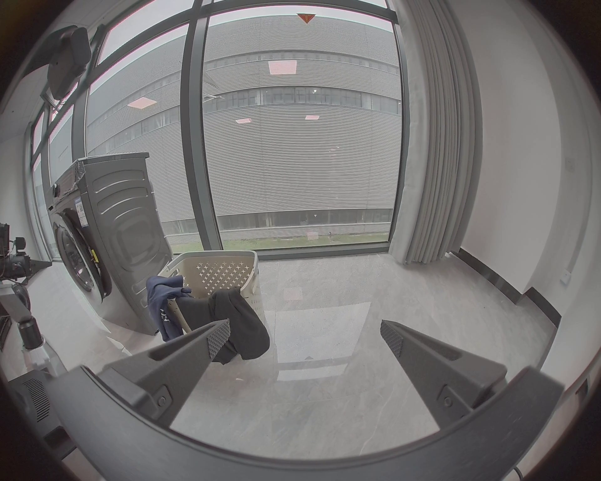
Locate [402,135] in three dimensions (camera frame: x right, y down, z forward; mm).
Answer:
(764, -791, 978)

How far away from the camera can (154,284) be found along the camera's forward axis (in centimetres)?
40.5

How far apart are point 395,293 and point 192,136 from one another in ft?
5.038

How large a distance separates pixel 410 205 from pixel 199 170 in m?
1.386

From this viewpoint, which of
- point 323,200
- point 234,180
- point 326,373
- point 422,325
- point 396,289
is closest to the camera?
point 326,373

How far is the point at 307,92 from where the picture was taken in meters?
0.835

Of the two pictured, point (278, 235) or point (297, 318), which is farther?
point (278, 235)

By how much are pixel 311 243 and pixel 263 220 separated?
41.7 cm

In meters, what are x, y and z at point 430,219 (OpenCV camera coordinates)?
(0.887, -0.141, 0.933)

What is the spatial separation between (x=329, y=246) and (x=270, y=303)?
67.5 cm

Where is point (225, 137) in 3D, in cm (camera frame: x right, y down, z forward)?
(-50.1, -68.1, 91.4)

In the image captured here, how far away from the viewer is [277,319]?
0.744 meters

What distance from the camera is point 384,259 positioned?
47.07 inches

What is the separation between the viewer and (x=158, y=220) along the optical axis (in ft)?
2.287

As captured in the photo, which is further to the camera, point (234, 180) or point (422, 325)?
point (234, 180)

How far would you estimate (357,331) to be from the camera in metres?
0.660

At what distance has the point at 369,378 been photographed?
46.2cm

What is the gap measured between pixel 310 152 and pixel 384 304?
1.034 m

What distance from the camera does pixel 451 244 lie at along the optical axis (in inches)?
43.38

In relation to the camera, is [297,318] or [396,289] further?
[396,289]

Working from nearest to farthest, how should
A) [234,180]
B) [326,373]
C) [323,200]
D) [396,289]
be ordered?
[326,373]
[396,289]
[234,180]
[323,200]

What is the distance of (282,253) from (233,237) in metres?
0.406

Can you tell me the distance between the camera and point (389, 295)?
847mm
